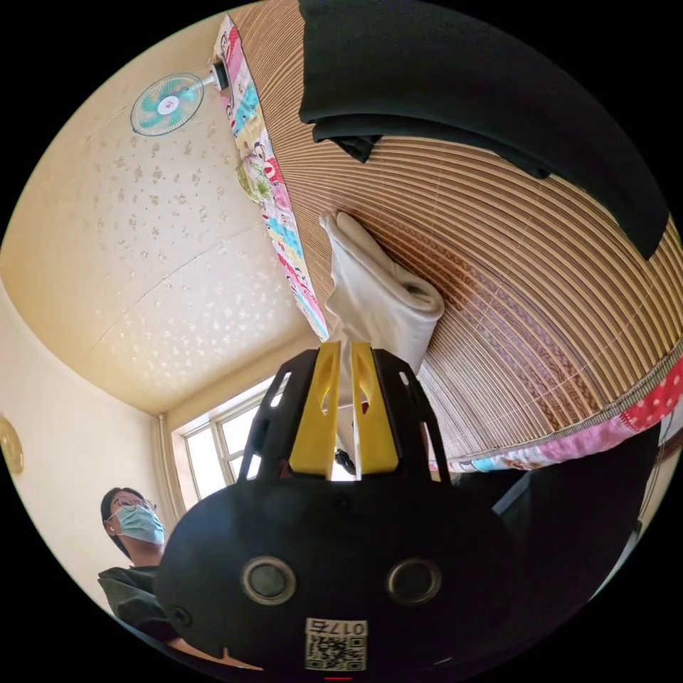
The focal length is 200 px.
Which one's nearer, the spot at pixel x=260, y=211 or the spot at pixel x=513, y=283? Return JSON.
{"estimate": "spot at pixel x=513, y=283"}
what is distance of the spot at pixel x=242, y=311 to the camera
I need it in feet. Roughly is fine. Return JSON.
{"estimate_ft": 6}
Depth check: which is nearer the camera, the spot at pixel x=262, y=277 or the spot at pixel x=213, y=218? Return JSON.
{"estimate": "spot at pixel x=213, y=218"}
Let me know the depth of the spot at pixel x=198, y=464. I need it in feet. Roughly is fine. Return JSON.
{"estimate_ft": 7}
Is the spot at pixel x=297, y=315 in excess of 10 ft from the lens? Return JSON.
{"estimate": false}
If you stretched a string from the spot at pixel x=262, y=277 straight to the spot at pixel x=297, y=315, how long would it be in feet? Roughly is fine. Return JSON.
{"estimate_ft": 2}
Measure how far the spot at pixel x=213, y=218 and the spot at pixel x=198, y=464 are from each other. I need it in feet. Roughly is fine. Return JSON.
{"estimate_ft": 10}
